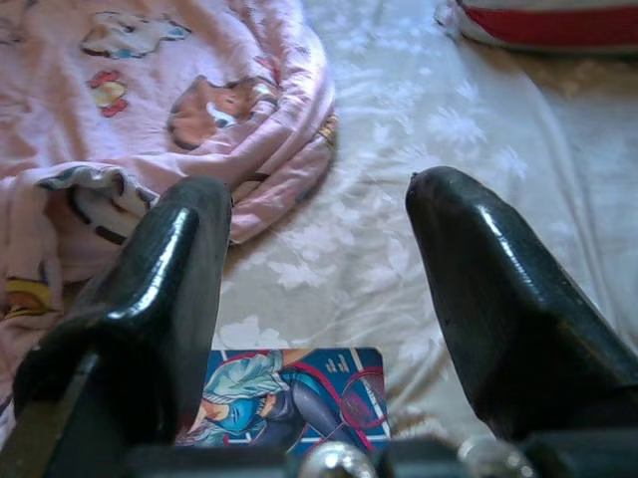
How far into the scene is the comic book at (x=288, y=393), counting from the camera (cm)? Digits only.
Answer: 33.9
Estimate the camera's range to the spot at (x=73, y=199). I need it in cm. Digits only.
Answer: 36.8
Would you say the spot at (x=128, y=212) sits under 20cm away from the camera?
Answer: nope
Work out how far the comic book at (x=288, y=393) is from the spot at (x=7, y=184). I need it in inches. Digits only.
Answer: 12.2
